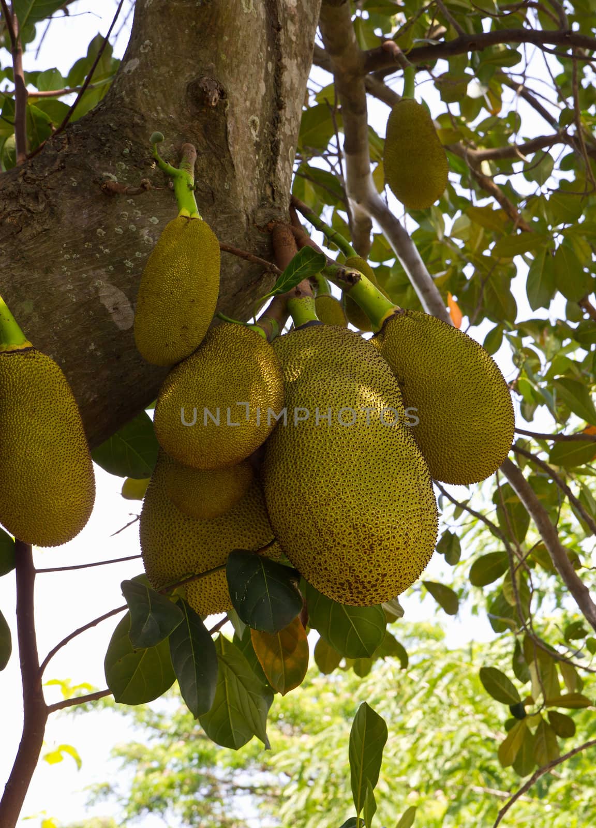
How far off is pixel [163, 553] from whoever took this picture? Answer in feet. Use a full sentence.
From where the picture was taken, pixel [163, 553] is about 4.3 ft away.
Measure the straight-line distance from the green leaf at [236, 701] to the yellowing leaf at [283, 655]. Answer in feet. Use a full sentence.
The distance separating the green leaf at [236, 701] and the yellowing leaf at [283, 655] is roughly 0.4 ft.
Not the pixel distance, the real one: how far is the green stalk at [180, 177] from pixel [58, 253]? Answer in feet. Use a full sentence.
As the crow flies, the green stalk at [180, 177] to pixel [58, 253] is 0.5 ft.
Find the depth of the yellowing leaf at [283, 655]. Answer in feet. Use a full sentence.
The range from the camera to the yellowing leaf at [283, 655] is 5.0 ft.
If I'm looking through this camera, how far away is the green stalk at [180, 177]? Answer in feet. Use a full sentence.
The camera is separated from the green stalk at [180, 177] by 4.3 ft.
